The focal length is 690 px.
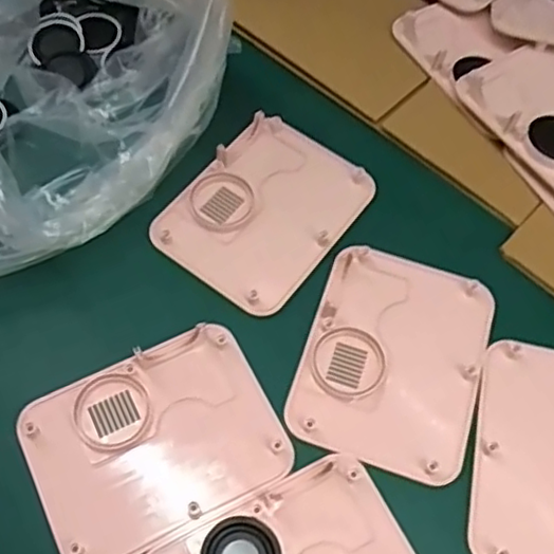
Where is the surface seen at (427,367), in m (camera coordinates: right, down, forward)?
(0.085, 0.051, 0.390)

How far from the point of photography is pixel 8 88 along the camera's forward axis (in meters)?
0.47

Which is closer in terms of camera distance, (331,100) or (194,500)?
(194,500)

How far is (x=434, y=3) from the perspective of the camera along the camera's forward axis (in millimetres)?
524

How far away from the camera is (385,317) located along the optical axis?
40.5 cm

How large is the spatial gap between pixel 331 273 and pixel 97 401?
0.505ft

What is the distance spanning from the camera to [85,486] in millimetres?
348

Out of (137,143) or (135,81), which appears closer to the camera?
(137,143)

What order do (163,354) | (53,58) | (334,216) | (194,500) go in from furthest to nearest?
(53,58) → (334,216) → (163,354) → (194,500)

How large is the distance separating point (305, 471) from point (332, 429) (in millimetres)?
27

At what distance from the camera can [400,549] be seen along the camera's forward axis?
34.0 cm

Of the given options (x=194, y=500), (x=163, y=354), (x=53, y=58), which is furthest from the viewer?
(x=53, y=58)

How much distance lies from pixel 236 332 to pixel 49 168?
153 millimetres

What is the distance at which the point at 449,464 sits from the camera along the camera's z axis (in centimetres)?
36.6

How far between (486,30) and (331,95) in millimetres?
126

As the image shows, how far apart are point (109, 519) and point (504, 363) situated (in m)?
0.23

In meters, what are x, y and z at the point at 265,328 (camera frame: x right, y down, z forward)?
(-0.006, 0.030, 0.400)

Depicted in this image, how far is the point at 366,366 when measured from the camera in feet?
1.27

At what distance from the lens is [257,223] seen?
431 millimetres

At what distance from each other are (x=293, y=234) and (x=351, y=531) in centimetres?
17.5

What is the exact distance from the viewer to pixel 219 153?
1.449 ft

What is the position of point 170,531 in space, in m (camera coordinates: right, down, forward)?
(-0.053, 0.127, 0.342)

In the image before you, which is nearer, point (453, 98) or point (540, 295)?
point (540, 295)
